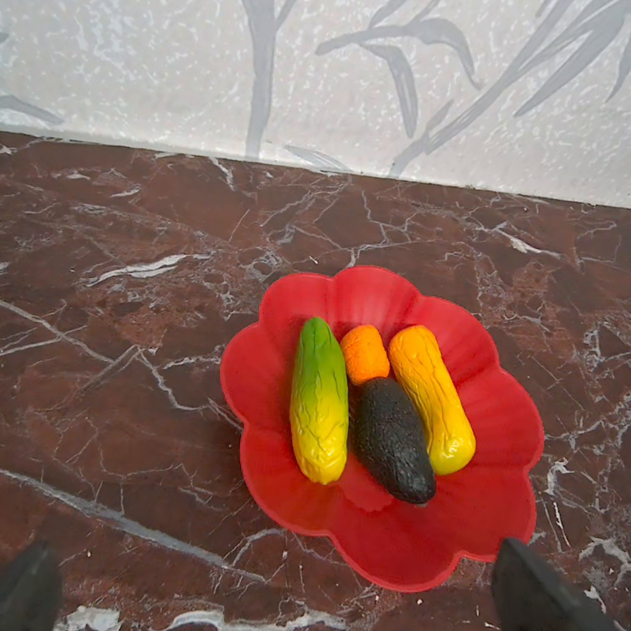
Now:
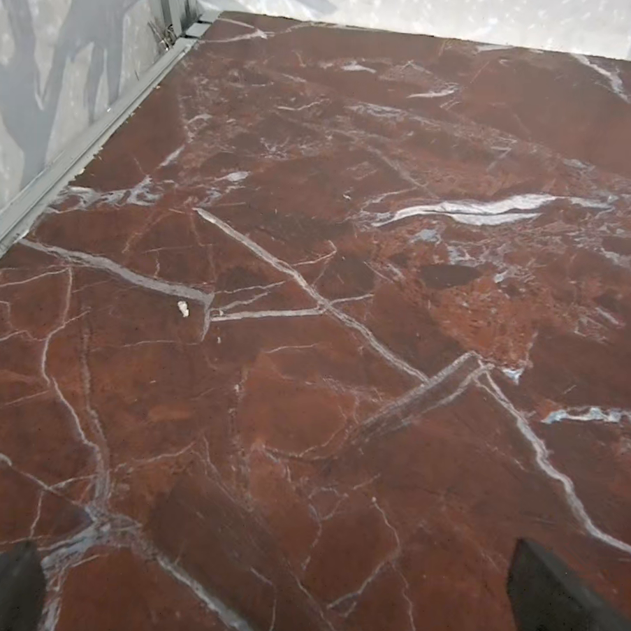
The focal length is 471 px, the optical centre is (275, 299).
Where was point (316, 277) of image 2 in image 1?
[55, 321]
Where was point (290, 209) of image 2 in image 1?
[37, 283]
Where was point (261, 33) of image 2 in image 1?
[7, 149]
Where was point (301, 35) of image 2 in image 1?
[37, 150]
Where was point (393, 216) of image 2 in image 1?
[99, 279]
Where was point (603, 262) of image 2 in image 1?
[202, 288]
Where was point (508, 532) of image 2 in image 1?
[143, 415]
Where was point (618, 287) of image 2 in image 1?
[206, 300]
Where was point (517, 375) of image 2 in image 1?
[155, 351]
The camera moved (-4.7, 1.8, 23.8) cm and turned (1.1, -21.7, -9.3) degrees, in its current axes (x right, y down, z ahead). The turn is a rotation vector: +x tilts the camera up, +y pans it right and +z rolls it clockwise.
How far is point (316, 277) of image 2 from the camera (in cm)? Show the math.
Match in image 1: (55, 321)
Lens distortion: small
Without the rotation = (55, 321) rotated by (-1.1, 21.7, 9.3) degrees = (246, 309)
Parallax in x = 246 − 316 = -70 px
Pixels from centre = 246 − 275 = -29 px
Depth = (focal length × move right − pixels from centre × move ahead) ÷ parallax = (471 × (-4.7) − (-29) × 23.8) ÷ (-70) = (-2213.7 − (-690.2)) ÷ (-70) = -1523.5 ÷ (-70) = 21.8 cm
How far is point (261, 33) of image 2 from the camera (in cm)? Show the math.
Match in image 1: (7, 149)
Lens distortion: small, but non-square pixels can throw off triangulation
Depth ≈ 37.2 cm
